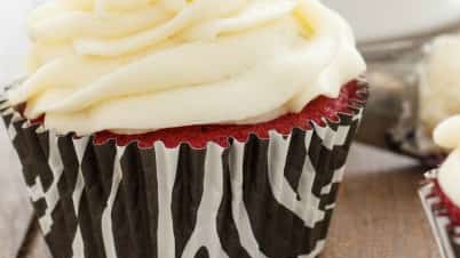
How far is the white frosting swirl at pixel (181, 37) from where the picture was taken in centimetres? Digits only.
56.5
How far is the cupcake at pixel (185, 115) from where the picture was taken in centimetres? Digits only.
56.1
How far is the paper wrapper at pixel (185, 202) from where the picture was taken in centimetres? Digits only.
56.6
How far is the surface at (205, 85) from where the picture was taken in centimetres? Digits only.
56.3
